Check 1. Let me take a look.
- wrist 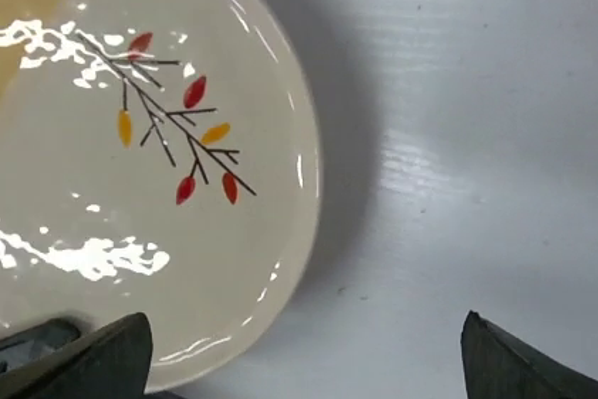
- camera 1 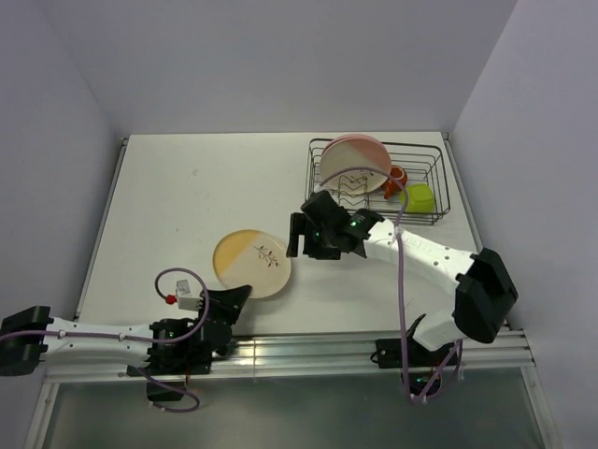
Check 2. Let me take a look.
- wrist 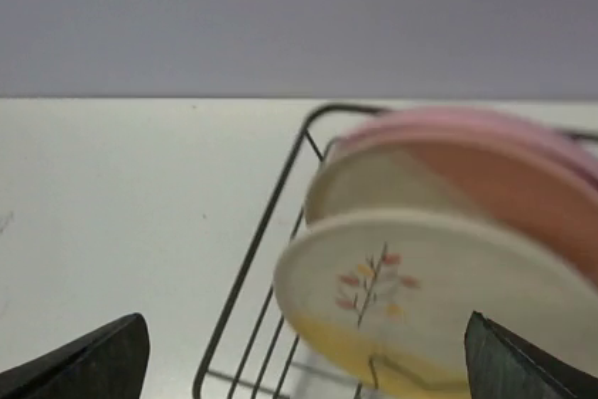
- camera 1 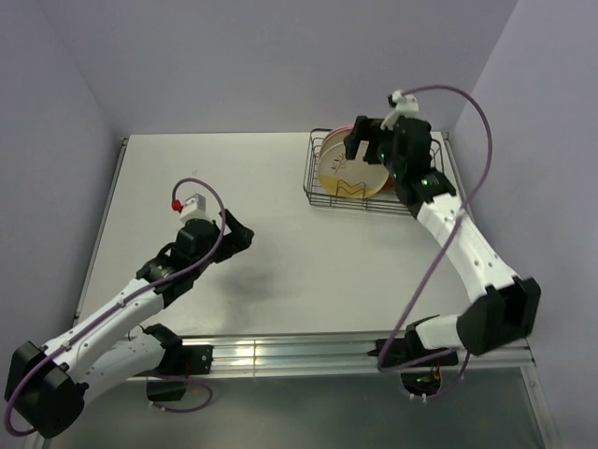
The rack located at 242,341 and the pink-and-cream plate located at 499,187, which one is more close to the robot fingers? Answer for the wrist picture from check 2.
Closest is the pink-and-cream plate.

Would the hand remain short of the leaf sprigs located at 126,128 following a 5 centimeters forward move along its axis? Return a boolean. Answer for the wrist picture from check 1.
True

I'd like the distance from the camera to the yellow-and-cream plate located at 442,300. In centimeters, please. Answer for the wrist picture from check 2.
It's roughly 31.6 centimeters from the lens.

